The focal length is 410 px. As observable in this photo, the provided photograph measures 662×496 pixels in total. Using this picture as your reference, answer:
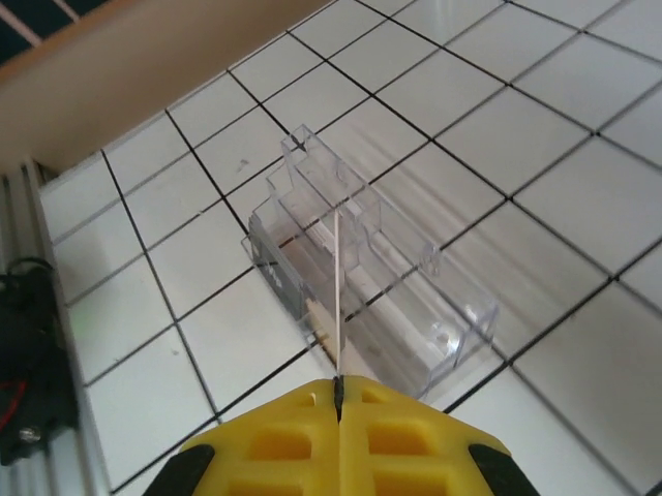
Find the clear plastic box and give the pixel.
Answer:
[311,176]

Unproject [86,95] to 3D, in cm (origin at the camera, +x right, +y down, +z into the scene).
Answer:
(-32.8, -21.0, 54.2)

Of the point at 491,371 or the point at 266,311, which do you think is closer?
the point at 491,371

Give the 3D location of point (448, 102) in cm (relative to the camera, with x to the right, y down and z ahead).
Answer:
(12.1, -15.3, 41.7)

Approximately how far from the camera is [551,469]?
24.7 centimetres

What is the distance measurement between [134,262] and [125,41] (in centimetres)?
30.9

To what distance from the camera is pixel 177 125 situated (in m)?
0.526

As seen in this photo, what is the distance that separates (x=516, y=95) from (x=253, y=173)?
0.278 m

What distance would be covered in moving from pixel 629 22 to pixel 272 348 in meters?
0.470

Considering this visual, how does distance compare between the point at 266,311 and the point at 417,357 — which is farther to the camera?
the point at 266,311

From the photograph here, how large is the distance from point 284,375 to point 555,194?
0.266 m

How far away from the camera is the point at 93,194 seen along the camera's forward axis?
1.636 feet

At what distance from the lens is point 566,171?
34.4 centimetres

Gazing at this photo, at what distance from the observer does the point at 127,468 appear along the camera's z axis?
31.7cm

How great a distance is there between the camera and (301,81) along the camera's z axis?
500 mm

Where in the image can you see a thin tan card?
(338, 300)

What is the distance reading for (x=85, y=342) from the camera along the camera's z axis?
390 mm

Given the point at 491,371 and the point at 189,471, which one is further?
the point at 491,371

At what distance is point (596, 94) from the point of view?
1.227ft
